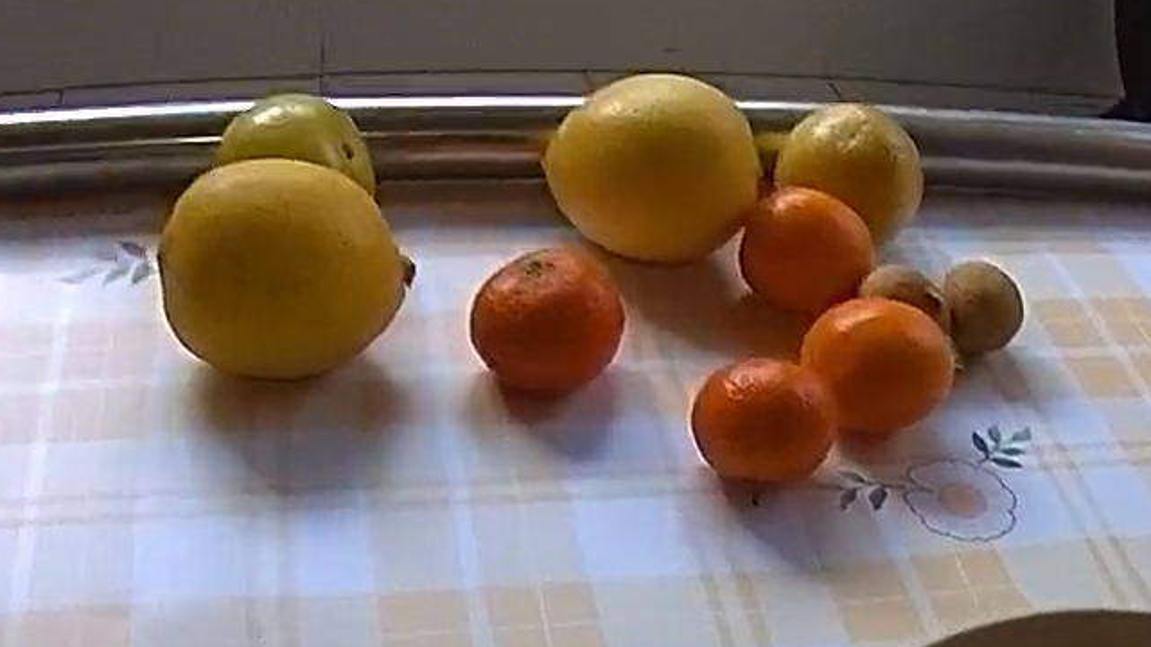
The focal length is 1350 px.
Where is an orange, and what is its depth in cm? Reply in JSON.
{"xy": [880, 356], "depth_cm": 34.7}
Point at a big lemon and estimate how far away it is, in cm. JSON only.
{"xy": [852, 153], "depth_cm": 39.7}
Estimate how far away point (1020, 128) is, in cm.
46.1
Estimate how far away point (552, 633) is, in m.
0.296
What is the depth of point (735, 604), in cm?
31.0
